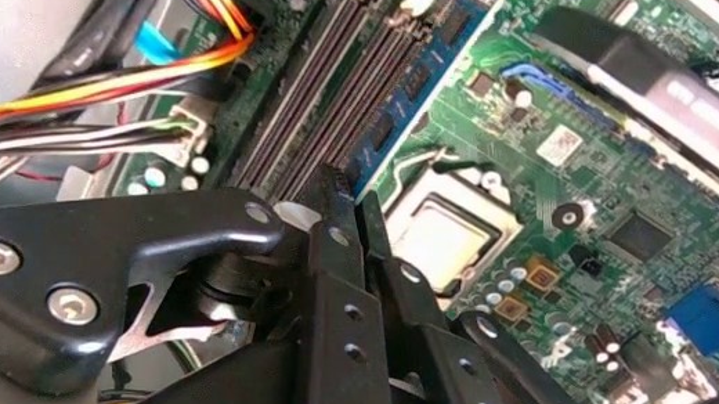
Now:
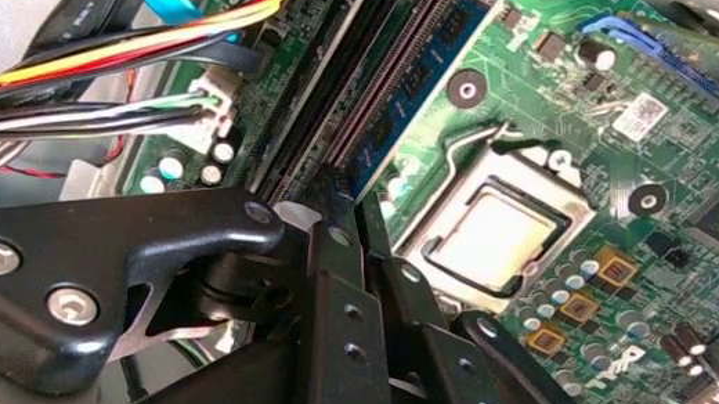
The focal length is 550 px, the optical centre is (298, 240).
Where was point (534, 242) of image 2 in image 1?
[470, 250]
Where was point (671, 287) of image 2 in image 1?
[592, 292]
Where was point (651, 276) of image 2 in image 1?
[575, 282]
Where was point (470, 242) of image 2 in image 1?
[415, 249]
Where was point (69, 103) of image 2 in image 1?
[69, 125]
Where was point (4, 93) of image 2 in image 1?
[17, 117]
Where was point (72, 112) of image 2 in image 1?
[72, 133]
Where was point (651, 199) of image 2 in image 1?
[572, 216]
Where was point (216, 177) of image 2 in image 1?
[193, 186]
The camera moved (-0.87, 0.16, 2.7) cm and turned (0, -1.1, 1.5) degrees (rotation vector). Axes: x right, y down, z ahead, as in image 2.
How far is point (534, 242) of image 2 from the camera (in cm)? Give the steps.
Same point in image 1: (470, 250)
Lens distortion: small
Without the rotation = (470, 250) rotated by (0, 1.1, -1.5) degrees = (482, 245)
Shift in x = 482 - 534 = -52 px
Pixels from centre = 482 - 298 = 184 px
Depth = (focal length · move right - pixels from centre · move ahead) / shift = (550 · (-0.87) - 184 · 2.7) / (-52) = (-478.5 - 496.8) / (-52) = -975.3 / (-52) = 18.8 cm
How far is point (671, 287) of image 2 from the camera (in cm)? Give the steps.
Same point in image 1: (592, 292)
Lens distortion: small
Without the rotation = (592, 292) rotated by (0, 1.1, -1.5) degrees = (607, 285)
Shift in x = 607 - 671 = -64 px
Pixels from centre = 607 - 298 = 309 px
Depth = (focal length · move right - pixels from centre · move ahead) / shift = (550 · (-0.87) - 309 · 2.7) / (-64) = (-478.5 - 834.3) / (-64) = -1312.8 / (-64) = 20.5 cm
